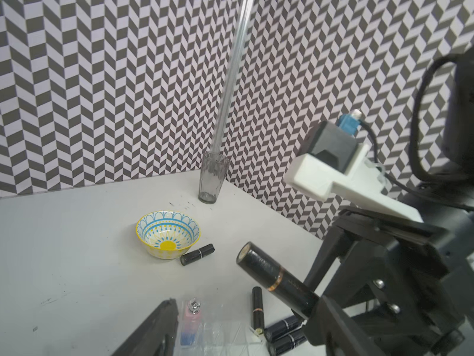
<question>Suppose the blue-pink lipstick at [192, 320] is to be moved into the held lipstick at [273, 277]'s column of the photo. Is the needed shift toward the right? Return JSON.</question>
<answer>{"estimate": "yes"}</answer>
<question>If you sort the blue-pink lipstick at [192, 320] and the held lipstick at [273, 277] by x ascending, which is at index 0, the blue-pink lipstick at [192, 320] or the held lipstick at [273, 277]? Return JSON.</question>
<answer>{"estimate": "the blue-pink lipstick"}</answer>
<question>With two side-by-side cameras at this spot, which would have the smaller pixel offset between views: the blue-pink lipstick at [192, 320] or the held lipstick at [273, 277]? Return JSON.</question>
<answer>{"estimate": "the blue-pink lipstick"}</answer>
